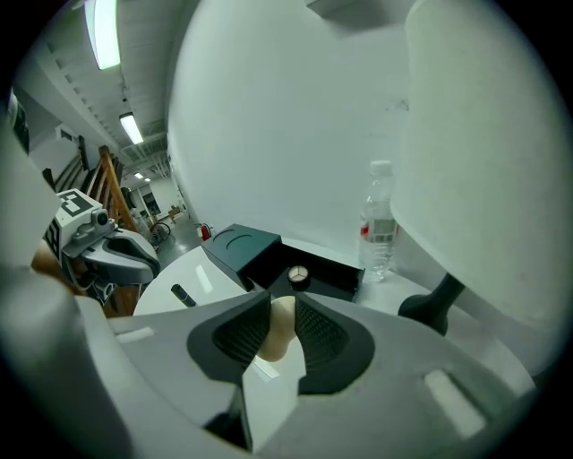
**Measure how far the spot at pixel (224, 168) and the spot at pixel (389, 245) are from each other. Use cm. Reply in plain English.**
Best guess: 71.1 centimetres.

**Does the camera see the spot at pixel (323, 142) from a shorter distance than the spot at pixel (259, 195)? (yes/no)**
Yes.

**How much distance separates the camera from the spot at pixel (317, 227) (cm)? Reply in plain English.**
I'd say 36.3 centimetres.

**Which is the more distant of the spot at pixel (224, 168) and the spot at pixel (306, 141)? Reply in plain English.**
The spot at pixel (224, 168) lies farther out.

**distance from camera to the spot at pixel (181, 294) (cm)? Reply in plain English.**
Around 25.2 centimetres.

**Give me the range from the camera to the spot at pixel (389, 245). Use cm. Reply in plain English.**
It's about 19.1 centimetres away.

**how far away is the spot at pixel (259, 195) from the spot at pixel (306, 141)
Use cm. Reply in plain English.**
About 28.3 centimetres.

